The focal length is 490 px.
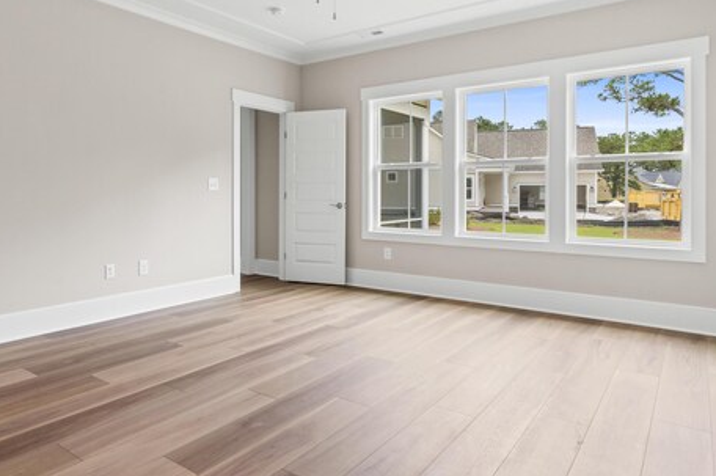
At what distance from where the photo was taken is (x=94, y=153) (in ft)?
13.4

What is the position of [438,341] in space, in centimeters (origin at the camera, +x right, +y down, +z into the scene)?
(59, 76, 373)

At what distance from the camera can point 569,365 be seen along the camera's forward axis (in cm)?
328

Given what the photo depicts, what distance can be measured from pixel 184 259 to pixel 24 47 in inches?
89.6

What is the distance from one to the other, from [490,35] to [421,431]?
13.1 feet

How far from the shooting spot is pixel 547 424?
96.0 inches

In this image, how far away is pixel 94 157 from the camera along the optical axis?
13.4 feet

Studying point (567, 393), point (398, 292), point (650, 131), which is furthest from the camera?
point (398, 292)

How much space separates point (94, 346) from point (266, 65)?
3683 millimetres

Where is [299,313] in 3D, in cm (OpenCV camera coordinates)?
(-55, 68, 452)

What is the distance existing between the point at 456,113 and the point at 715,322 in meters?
2.86

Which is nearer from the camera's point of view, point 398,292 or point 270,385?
point 270,385

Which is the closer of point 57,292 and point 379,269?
point 57,292

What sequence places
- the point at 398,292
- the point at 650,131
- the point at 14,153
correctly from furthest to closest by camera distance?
1. the point at 398,292
2. the point at 650,131
3. the point at 14,153

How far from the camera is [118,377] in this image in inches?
115

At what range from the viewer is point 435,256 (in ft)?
17.6

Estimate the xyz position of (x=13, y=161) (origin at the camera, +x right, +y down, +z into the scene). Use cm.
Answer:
(-260, -58, 355)

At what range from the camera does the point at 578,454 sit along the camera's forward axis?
2.17m

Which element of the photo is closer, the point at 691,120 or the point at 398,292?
the point at 691,120

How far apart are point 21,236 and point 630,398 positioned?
13.8 ft

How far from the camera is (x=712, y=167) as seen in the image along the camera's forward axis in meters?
3.95

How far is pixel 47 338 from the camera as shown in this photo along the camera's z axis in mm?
3670

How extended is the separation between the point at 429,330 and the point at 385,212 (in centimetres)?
211
